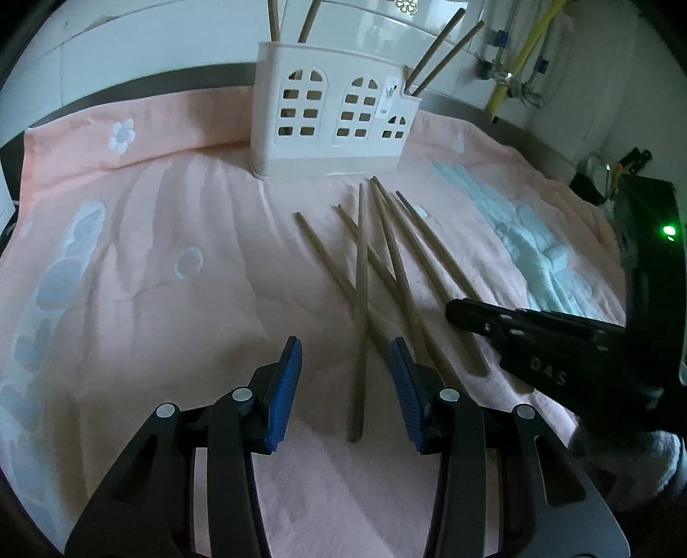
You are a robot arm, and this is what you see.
**Tell me the distance between the camera and the pink towel at column 150, row 301. In centimetres, please. Answer in JSON.**
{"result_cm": 13.5}

**depth of the white utensil holder at column 331, row 125
In centimetres, please. Answer in JSON.**
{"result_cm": 23.7}

**How much more distant than the spot at column 154, row 391 is the spot at column 520, row 305, in centimetres? Answer in JSON.**
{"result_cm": 10.2}

